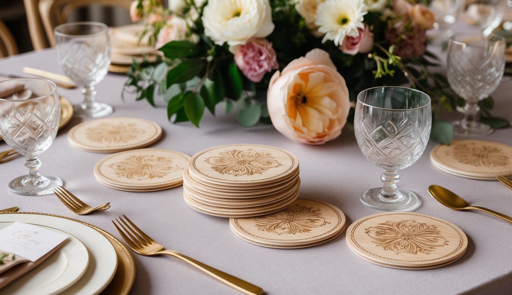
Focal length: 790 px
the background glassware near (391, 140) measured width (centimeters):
6.7
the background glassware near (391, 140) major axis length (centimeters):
11.4
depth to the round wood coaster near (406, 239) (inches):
26.7
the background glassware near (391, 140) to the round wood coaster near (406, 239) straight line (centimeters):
9.6
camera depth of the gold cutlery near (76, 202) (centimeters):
74.2
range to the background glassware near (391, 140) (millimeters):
720
